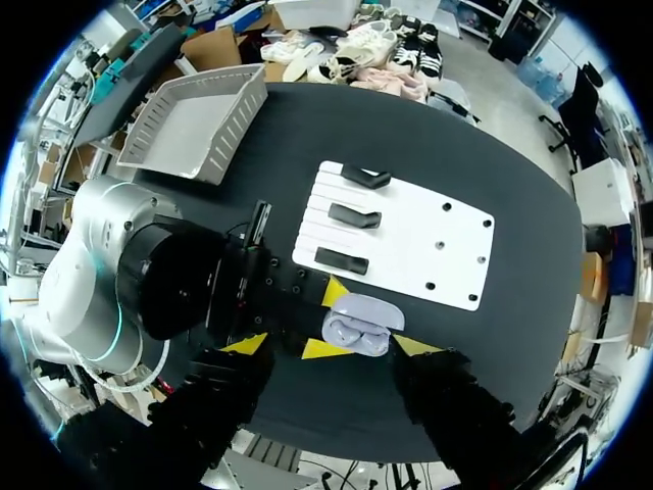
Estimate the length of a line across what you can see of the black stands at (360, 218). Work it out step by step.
True span ≈ 6.6 cm
Opposite edges: (329, 212), (379, 222)
Span in the image = √((379 − 329)² + (222 − 212)²) = 51 px
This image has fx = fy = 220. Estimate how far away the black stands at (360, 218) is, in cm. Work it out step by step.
Depth = focal length × true span / span in the image = 220 × 6.6 / 51 = 28.5 cm
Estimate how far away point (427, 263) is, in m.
0.288
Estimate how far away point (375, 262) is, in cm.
29.4
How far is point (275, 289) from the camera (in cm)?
14.6
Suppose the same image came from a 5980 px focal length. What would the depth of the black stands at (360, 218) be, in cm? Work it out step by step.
Depth = focal length × true span / span in the image = 5980 × 6.6 / 51 = 773.9 cm
